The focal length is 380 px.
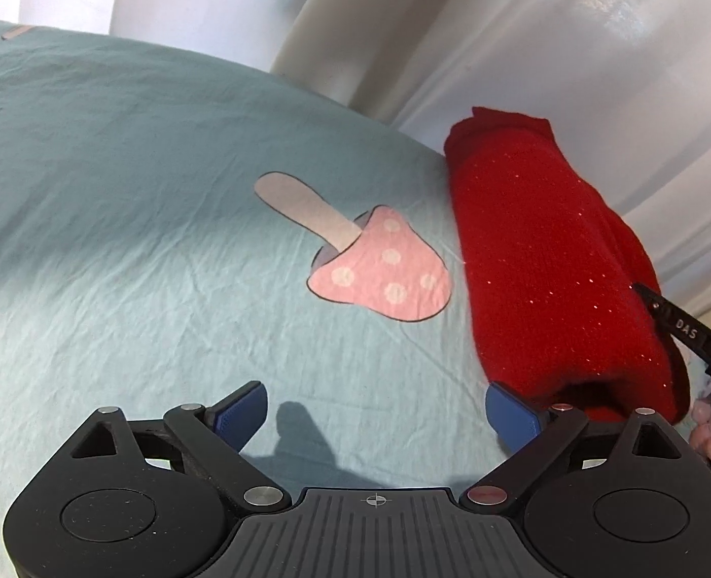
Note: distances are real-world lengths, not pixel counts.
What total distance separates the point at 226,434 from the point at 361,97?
40.7cm

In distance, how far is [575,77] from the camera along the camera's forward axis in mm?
344

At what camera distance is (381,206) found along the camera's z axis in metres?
0.296

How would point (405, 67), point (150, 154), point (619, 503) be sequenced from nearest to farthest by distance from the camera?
1. point (619, 503)
2. point (150, 154)
3. point (405, 67)

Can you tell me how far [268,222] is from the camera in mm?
239

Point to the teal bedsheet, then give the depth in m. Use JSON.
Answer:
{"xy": [119, 238], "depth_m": 0.186}

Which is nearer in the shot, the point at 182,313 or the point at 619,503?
the point at 619,503

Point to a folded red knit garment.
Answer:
[550,263]

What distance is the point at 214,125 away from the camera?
0.883 feet

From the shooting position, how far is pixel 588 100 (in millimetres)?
364

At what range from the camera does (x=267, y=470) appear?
6.19 inches

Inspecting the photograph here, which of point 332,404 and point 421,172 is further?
point 421,172

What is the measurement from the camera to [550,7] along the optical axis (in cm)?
28.0

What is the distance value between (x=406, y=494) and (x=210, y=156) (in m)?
0.255

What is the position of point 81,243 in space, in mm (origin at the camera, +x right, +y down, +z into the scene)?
(-154, -26, 173)

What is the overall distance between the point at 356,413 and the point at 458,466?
0.069 m

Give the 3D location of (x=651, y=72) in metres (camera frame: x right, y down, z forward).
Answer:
(0.350, -0.266, 0.300)

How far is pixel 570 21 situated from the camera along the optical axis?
0.941 feet
